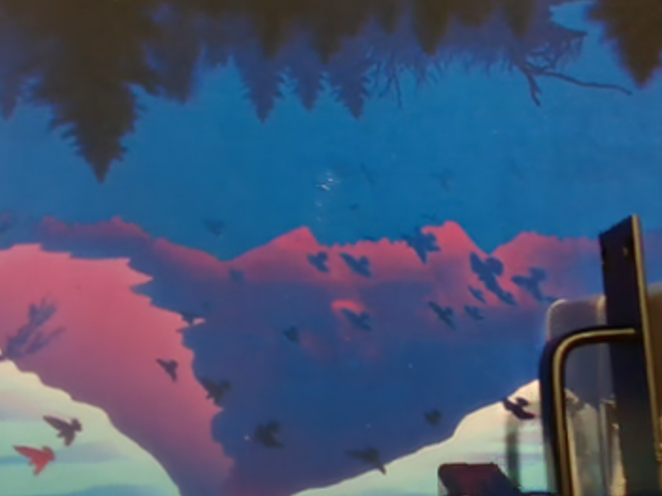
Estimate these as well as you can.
(1) How far away from the viewer does the surface at <285, 483> sit?
1. 43 cm
2. 277 cm
3. 148 cm
4. 80 cm
Solution: 1
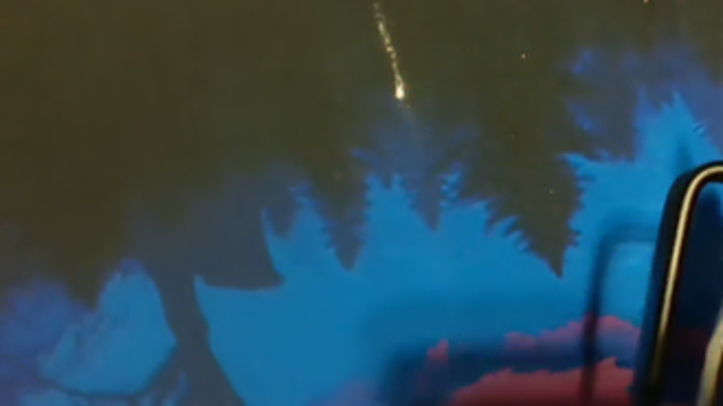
(2) How far away from the viewer does the surface at <82, 55> sit?
1. 42 cm
2. 25 cm
Solution: 1
